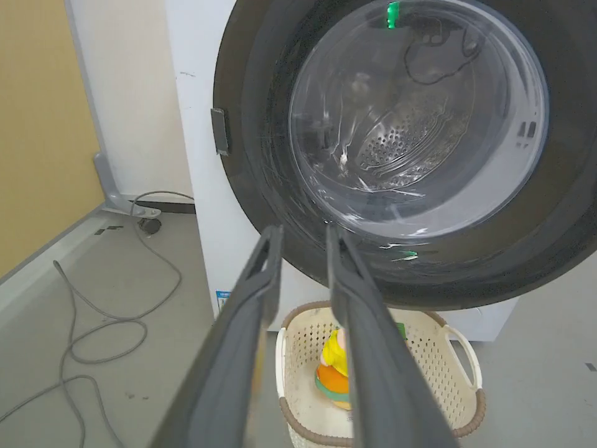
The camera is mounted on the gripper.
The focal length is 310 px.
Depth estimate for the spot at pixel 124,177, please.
111.7 cm

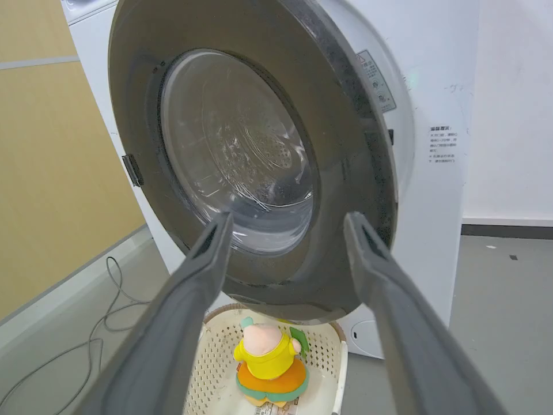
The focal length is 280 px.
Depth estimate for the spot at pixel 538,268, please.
71.8 cm

